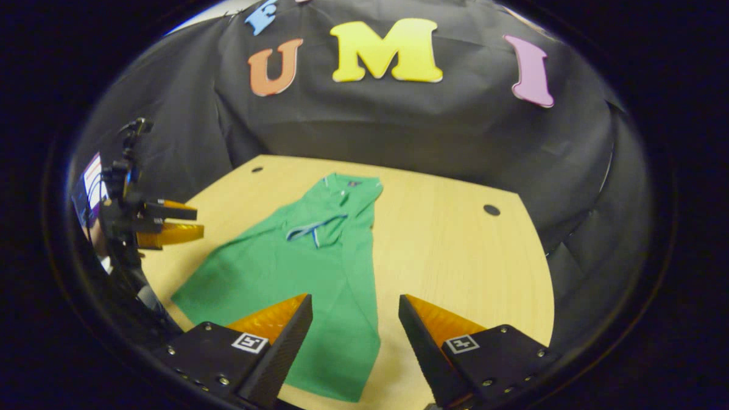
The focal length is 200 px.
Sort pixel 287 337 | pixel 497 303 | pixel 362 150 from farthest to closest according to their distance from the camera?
pixel 362 150, pixel 497 303, pixel 287 337

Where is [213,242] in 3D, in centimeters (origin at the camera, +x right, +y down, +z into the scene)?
(-35.7, 9.8, 35.0)

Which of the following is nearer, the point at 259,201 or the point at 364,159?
the point at 259,201

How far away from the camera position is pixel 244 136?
0.784 metres

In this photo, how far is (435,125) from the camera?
20.43 inches

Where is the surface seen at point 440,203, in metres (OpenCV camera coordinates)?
(0.200, -0.005, 0.488)

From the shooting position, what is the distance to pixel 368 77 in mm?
492

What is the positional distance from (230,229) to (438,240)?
19.00 inches

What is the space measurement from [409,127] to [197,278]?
0.718m

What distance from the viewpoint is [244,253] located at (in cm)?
32.6

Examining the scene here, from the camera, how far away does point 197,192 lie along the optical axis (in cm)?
75.8

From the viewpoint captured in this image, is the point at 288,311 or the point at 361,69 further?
the point at 361,69

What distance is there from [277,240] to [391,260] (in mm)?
231

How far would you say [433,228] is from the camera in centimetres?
40.1

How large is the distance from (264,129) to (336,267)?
775mm

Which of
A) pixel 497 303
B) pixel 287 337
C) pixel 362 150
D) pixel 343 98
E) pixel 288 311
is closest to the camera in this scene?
pixel 287 337

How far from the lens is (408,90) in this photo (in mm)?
482

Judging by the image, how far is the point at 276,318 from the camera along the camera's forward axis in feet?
0.305

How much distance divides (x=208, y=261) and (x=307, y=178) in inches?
16.79

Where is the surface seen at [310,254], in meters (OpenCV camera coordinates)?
(-0.099, 0.104, 0.337)

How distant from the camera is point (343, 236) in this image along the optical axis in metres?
0.374

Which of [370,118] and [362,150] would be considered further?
[362,150]

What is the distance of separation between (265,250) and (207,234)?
0.680ft
